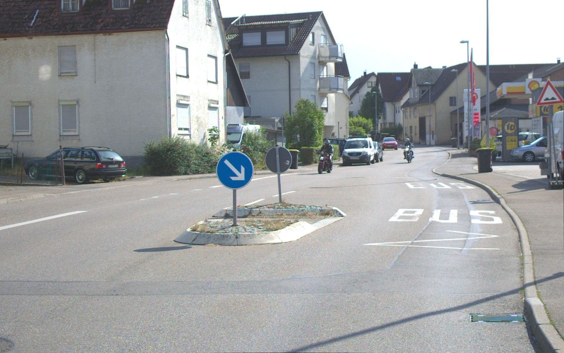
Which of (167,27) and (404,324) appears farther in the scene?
(167,27)

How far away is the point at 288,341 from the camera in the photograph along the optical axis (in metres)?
8.17

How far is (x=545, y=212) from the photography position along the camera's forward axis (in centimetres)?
2213

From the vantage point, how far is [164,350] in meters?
7.81

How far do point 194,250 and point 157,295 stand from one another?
423cm

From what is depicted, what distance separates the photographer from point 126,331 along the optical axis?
8.56m

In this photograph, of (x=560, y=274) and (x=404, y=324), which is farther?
(x=560, y=274)

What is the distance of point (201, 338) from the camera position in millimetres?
8172

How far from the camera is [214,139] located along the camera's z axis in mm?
51975

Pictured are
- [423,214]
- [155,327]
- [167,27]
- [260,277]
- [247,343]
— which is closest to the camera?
[247,343]

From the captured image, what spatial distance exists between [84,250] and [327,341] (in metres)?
7.56

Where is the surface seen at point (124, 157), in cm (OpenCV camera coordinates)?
(-638, -61, 4116)

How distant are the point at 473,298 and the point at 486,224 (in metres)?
9.77

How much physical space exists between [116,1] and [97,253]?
35142 mm

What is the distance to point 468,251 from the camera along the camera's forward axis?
1510cm

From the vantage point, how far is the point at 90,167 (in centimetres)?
4129

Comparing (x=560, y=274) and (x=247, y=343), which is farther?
(x=560, y=274)

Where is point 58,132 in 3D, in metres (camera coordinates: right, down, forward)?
(-10.52, -1.89, 47.67)

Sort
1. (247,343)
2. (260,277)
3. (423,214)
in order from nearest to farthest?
(247,343) < (260,277) < (423,214)

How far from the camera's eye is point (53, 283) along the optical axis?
11415 mm

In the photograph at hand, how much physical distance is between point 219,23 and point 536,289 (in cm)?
4398

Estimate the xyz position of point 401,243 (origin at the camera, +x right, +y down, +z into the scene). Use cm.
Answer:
(191, 110, 1594)

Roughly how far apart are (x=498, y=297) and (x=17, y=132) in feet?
133
